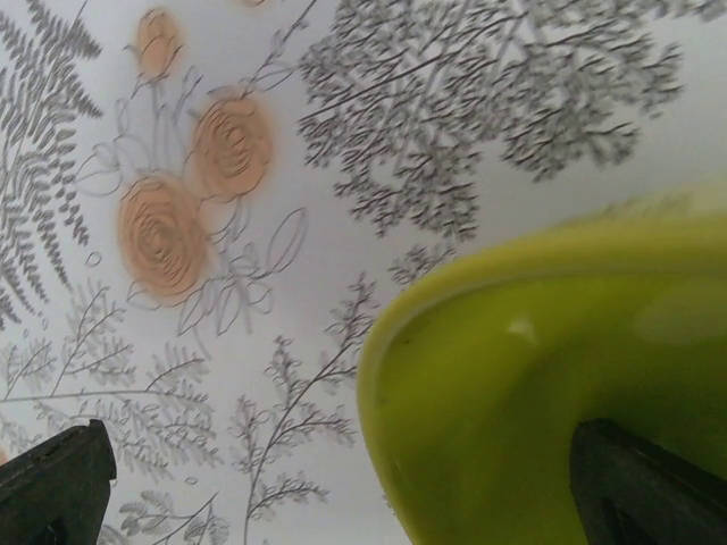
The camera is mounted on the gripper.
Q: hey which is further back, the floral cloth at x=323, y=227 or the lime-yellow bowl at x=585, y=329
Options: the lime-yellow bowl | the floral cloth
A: the floral cloth
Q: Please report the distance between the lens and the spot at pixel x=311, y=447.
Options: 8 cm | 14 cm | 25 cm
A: 14 cm
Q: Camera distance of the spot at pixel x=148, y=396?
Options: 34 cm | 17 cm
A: 17 cm
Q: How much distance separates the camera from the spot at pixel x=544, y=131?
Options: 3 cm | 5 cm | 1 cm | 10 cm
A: 10 cm
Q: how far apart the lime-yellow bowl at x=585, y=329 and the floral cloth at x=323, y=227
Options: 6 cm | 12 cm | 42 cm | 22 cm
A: 6 cm
